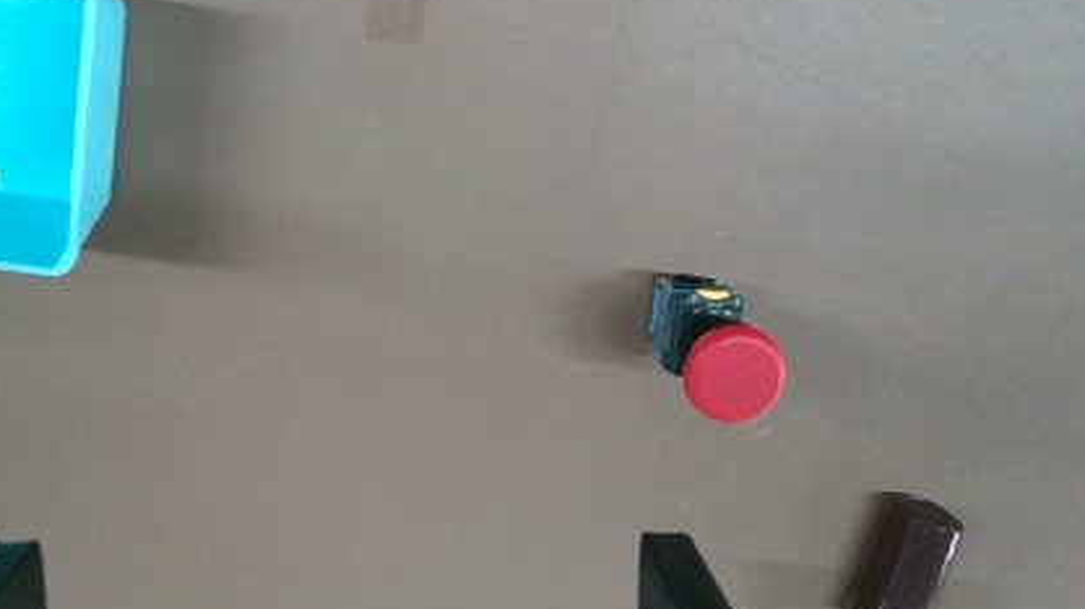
Any idea how wide the red button at pixel column 735, row 365 is (centimeters)?
=> Just about 3.8cm.
Give the depth of the red button at pixel column 735, row 365 relative to the camera. I need it in centimeters.
=> 37.2cm, roughly.
